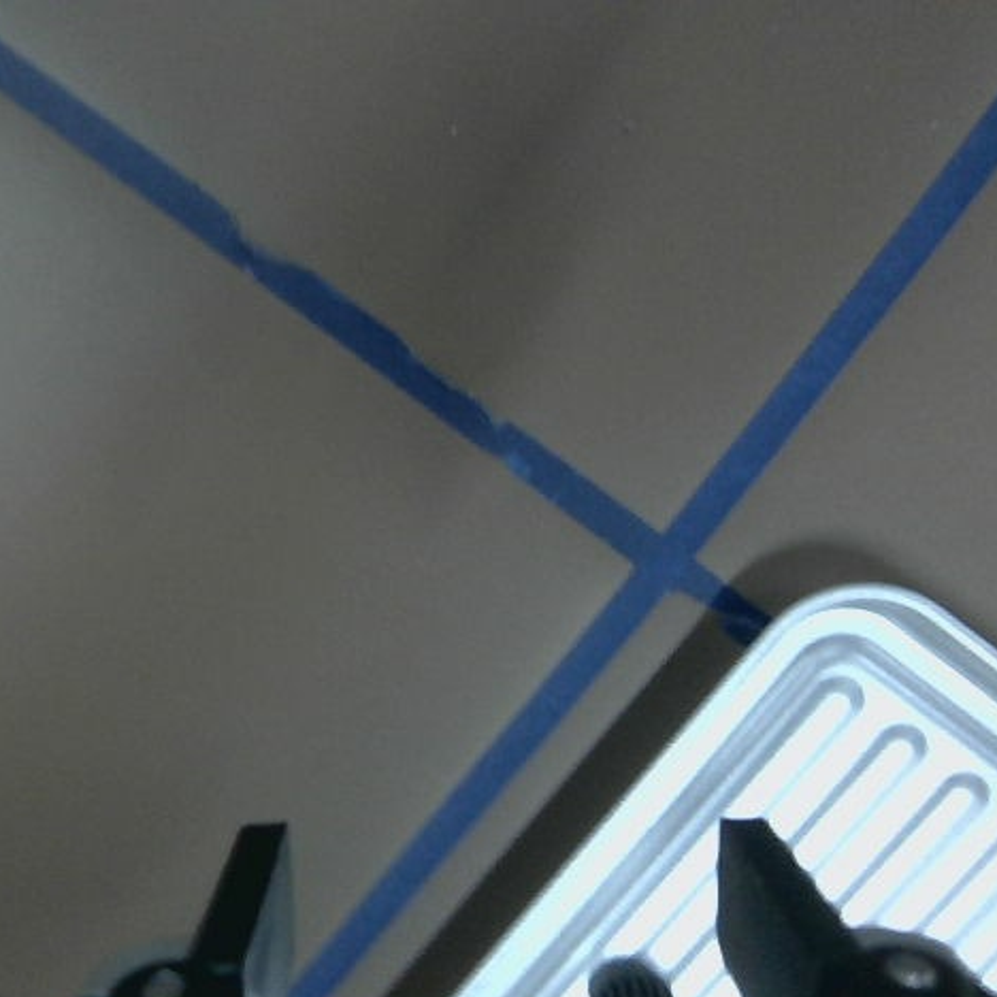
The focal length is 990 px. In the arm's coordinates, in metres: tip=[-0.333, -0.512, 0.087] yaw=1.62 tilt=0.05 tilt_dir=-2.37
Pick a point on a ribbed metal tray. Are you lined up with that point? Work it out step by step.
Ribbed metal tray: at (927, 778)
Spot straight below the gripper: (489, 715)
Gap right in the picture ~ 0.108 m
Gap up in the picture ~ -0.016 m
Picture right, in the arm's axes = (cos(yaw), sin(yaw)) = (cos(1.62), sin(1.62)) = (-0.049, 0.999)
Picture up, in the arm's axes = (-sin(yaw), cos(yaw)) = (-0.999, -0.049)
Move = gap right * picture right + gap up * picture up = 0.108 * (-0.049, 0.999) + (-0.016) * (-0.999, -0.049) = (0.011, 0.109) m
New position = tip + move = (-0.333, -0.512) + (0.011, 0.109) = (-0.322, -0.403) m
Distance to move = sqrt(0.011**2 + 0.109**2) = 0.110 m
Lined up (within 0.02 m)? 0.110 >= 0.02, so no
